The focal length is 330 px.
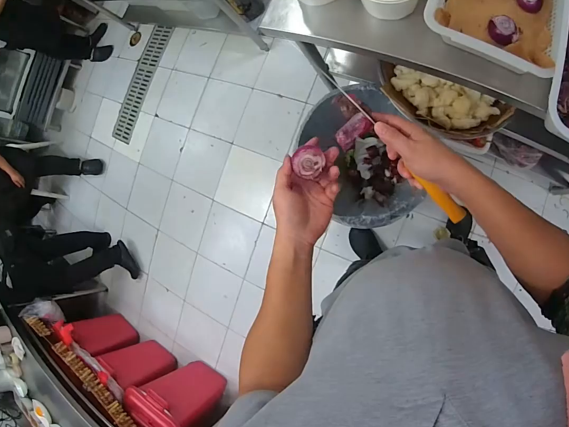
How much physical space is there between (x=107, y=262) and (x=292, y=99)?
1.620 metres

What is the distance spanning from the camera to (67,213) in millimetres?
2231

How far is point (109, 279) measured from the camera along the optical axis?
82.96 inches

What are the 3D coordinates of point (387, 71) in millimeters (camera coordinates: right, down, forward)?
(262, -364, 749)

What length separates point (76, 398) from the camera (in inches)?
40.98

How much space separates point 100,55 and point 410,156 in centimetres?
258.8

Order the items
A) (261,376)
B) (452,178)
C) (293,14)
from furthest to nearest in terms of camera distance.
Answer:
(293,14) → (261,376) → (452,178)

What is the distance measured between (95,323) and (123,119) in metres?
1.390

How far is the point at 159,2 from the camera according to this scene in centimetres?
158.9

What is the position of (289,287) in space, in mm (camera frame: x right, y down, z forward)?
(5, 105, 454)

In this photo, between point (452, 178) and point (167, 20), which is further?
point (167, 20)

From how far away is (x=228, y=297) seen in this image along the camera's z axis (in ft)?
5.563

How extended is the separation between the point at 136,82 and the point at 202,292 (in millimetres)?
1447

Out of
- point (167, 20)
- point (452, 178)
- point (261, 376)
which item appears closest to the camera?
point (452, 178)

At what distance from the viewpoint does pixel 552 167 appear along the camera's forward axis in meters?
0.981

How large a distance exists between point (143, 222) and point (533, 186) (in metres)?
2.193

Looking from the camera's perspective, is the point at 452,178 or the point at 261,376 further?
the point at 261,376

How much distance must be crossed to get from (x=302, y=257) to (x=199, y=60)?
5.561ft

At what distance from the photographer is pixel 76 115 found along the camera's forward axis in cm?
222.2

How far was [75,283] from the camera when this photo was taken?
189.5 centimetres

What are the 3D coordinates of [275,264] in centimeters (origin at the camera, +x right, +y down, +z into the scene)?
(-1.3, 7.4, 46.6)

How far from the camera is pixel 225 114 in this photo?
1.702 m
